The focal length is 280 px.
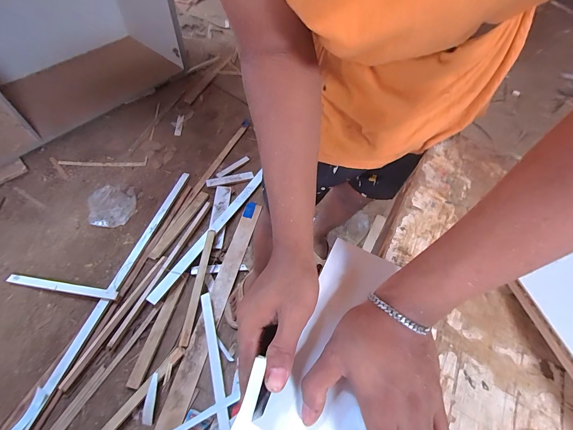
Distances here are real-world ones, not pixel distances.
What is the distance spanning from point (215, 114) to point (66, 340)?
127.9 centimetres

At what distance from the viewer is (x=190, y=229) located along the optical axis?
3.948ft

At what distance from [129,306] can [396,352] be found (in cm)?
103.1

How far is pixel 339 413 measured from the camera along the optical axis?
24.7 cm

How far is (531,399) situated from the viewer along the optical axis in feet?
0.924

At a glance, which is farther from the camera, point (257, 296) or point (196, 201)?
point (196, 201)

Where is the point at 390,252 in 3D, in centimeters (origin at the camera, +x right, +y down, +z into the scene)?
(13.4, 4.8, 35.8)

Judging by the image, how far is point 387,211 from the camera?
1.315 m

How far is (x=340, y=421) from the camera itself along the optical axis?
0.244 m

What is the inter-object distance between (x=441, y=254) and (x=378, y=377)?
0.113 meters

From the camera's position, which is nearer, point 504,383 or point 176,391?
point 504,383

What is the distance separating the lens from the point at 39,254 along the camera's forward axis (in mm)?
1085

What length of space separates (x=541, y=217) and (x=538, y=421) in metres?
0.229

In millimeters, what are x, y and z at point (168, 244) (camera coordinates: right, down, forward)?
(-489, 123, 1156)

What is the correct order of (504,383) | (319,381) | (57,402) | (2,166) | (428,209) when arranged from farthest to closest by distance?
1. (2,166)
2. (57,402)
3. (428,209)
4. (504,383)
5. (319,381)

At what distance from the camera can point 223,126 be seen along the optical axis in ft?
5.192

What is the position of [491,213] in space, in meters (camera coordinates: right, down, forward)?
(0.155, -0.001, 0.211)

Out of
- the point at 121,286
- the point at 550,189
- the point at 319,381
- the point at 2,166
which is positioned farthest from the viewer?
the point at 2,166

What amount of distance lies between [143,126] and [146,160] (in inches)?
9.58

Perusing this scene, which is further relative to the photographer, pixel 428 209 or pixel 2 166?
pixel 2 166

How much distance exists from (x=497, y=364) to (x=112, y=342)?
106.8 cm

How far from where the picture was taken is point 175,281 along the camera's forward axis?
3.498 ft

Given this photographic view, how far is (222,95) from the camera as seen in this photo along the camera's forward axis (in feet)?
5.766
